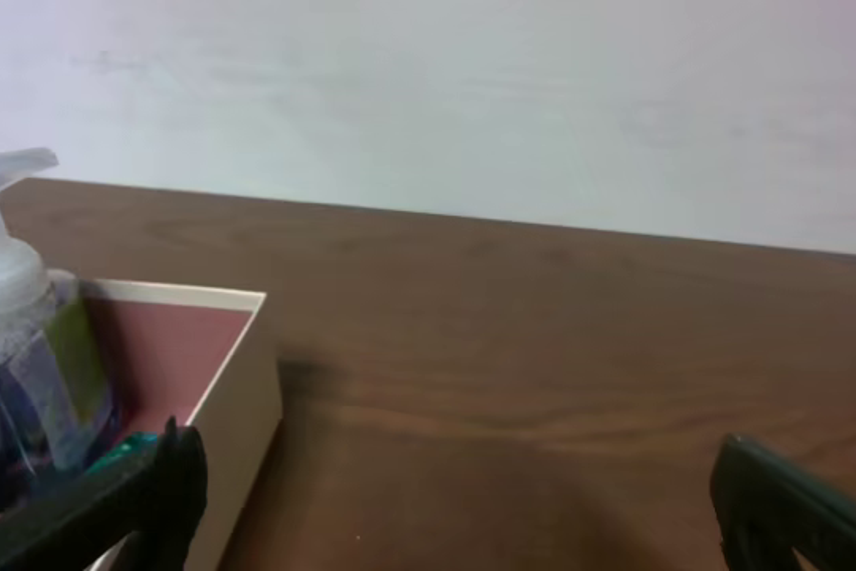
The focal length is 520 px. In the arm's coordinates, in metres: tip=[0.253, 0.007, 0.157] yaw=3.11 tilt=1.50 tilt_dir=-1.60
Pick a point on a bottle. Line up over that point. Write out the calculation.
Bottle: at (2, 302)
Where the gripper would land: below the image
Gap right in the image ≈ -0.193 m
Gap up in the image ≈ 0.117 m
Image right, in the arm's axes = (cos(yaw), sin(yaw)) = (cos(3.11), sin(3.11)) = (-1.000, 0.032)
Image up, in the arm's axes = (-sin(yaw), cos(yaw)) = (-0.032, -1.000)
Move = gap right × image right + gap up × image up = -0.193 × (-1.000, 0.032) + 0.117 × (-0.032, -1.000) = (0.189, -0.123) m
New position = tip + move = (0.253, 0.007) + (0.189, -0.123) = (0.442, -0.116) m
Distance to move = √(0.189² + (-0.123)²) = 0.225 m
Lined up already (within 0.02 m)? 0.225 ≥ 0.02, so no
